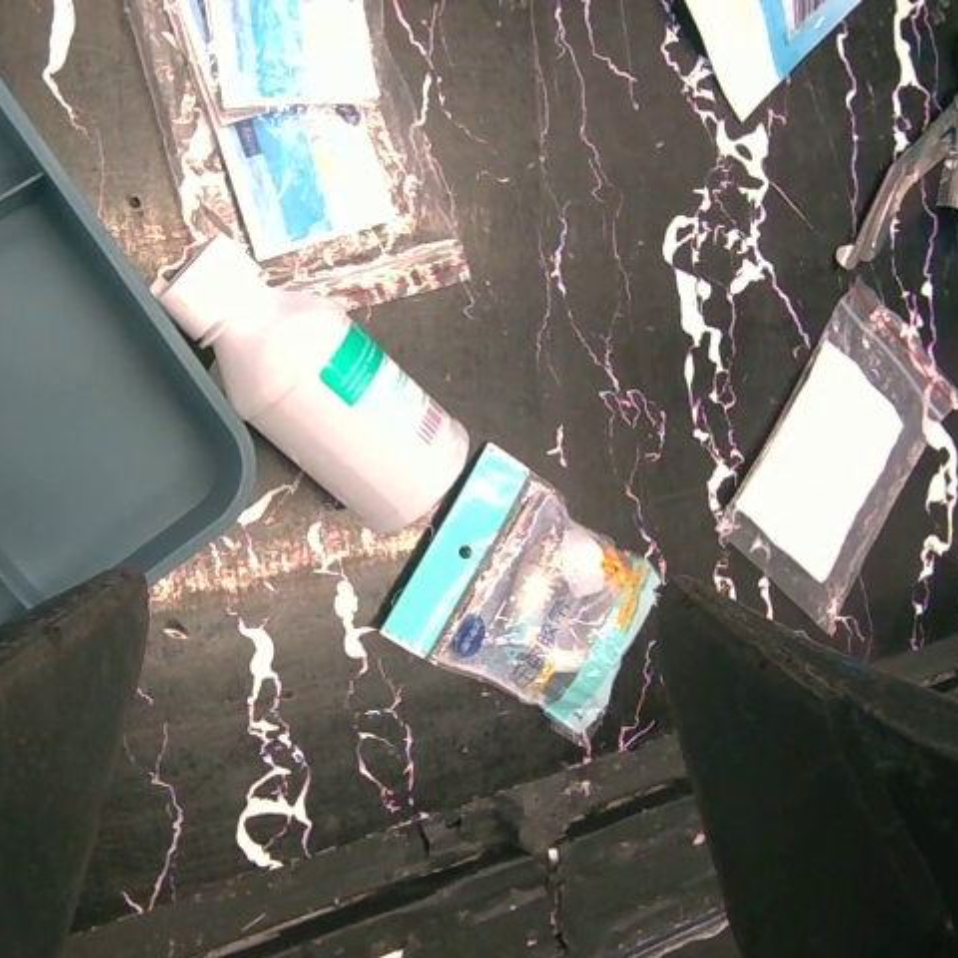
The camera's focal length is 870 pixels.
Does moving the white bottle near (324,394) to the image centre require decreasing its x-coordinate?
no
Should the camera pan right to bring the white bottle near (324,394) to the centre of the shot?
no
